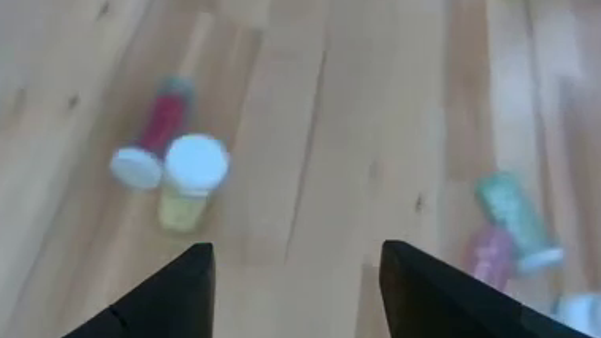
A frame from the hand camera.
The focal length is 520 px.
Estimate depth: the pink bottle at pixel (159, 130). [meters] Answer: 0.27 m
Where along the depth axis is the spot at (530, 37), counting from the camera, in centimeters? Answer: 45 cm
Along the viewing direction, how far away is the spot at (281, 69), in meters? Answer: 0.34 m
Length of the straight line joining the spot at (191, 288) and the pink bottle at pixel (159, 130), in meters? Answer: 0.20 m
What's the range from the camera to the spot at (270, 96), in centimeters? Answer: 33 cm
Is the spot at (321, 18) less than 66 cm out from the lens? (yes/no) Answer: yes
